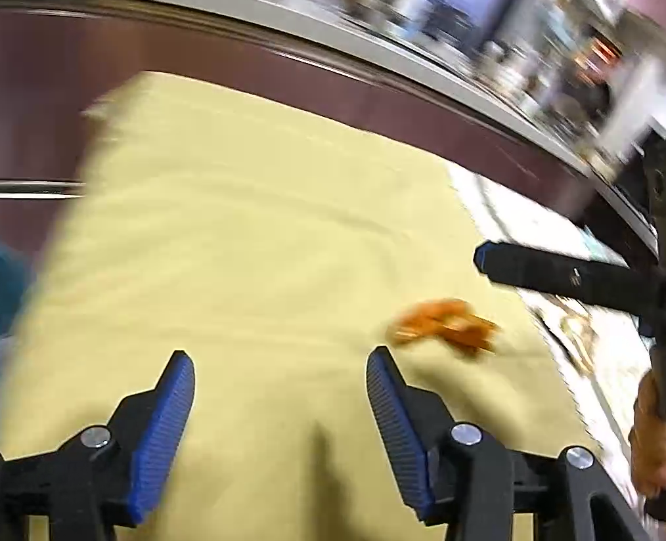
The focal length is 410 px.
The spot at pixel (318,125) from the spot at pixel (609,400), distance? -> Taking depth into account, the spot at pixel (318,125) and the spot at pixel (609,400) are 40.8 centimetres apart.
By how much does the camera's distance to the spot at pixel (462,341) exceed its distance to the spot at pixel (205,475)? -> How much farther the spot at pixel (462,341) is than the spot at pixel (205,475) from the camera: 11.6 centimetres.
i need the depth for the spot at pixel (440,425) -> Relative to the camera, the spot at pixel (440,425) sits at a depth of 8.6 centimetres.
Tell me the distance from the viewpoint to the spot at pixel (508,227). -> The image puts the spot at pixel (508,227) at a depth of 47.5 centimetres.
Using depth, how far is the spot at pixel (527,58) from the spot at pixel (205,475)? -> The Euclidean distance from the spot at pixel (527,58) to the spot at pixel (205,475) measures 212.3 centimetres.
Please compare the spot at pixel (527,58) and the spot at pixel (318,125) and say which is nearer to the camera. -> The spot at pixel (527,58) and the spot at pixel (318,125) differ in depth, and the closer of them is the spot at pixel (318,125).
